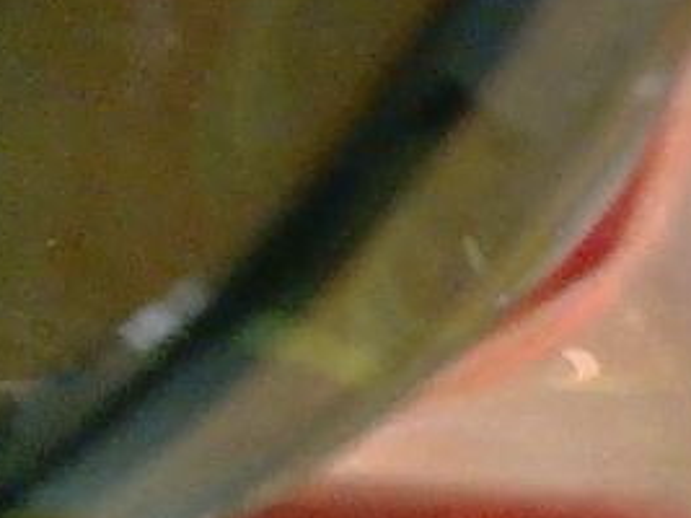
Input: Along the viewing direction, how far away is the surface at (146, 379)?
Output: 14.9 cm, roughly.
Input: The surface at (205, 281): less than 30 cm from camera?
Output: yes
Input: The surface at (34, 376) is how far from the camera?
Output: Its depth is about 16.3 cm.
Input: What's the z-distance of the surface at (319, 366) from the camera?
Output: Maybe 13.2 cm.
